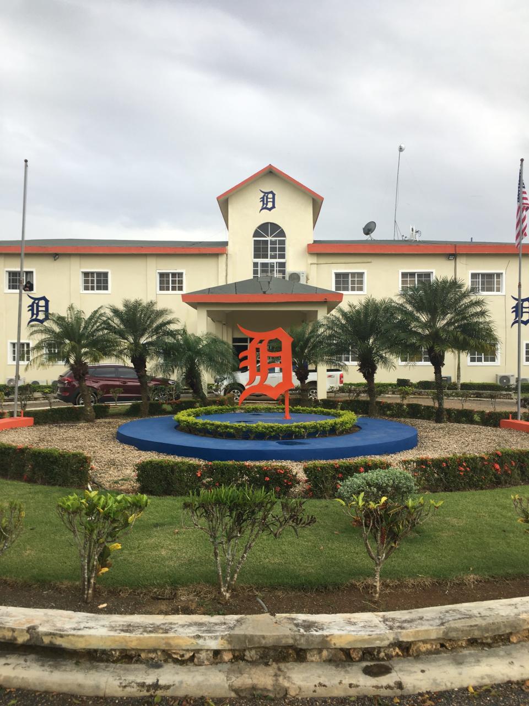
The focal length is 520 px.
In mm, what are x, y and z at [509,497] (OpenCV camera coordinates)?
(3669, 2158, 7734)

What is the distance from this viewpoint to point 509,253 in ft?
88.5

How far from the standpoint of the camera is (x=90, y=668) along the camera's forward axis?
3344mm

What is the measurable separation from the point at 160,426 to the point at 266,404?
23.1 feet

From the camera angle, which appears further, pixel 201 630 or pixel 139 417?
pixel 139 417

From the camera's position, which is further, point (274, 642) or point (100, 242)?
point (100, 242)

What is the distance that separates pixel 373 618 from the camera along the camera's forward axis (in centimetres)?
379

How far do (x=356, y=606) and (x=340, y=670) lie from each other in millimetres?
900

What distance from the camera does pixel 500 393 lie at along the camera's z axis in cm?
2459

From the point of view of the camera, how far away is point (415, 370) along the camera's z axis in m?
27.1

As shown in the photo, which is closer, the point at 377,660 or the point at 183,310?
the point at 377,660

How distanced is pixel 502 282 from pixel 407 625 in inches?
1058

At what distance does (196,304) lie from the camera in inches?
811

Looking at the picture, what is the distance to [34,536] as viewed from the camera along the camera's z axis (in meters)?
5.74

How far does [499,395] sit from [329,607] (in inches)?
895

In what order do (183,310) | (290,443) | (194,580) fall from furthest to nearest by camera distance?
(183,310) → (290,443) → (194,580)

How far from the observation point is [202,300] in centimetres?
2028

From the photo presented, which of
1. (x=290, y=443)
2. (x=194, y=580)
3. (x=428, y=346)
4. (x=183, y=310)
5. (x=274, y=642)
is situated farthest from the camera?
(x=183, y=310)

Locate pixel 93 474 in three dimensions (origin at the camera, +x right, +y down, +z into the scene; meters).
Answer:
(-2.96, 2.10, 8.96)

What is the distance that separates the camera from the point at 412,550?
5.47m

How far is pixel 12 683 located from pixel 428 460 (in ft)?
21.8

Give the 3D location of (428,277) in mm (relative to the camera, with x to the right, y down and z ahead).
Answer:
(8695, -4005, 27297)

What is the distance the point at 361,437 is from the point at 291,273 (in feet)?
52.3
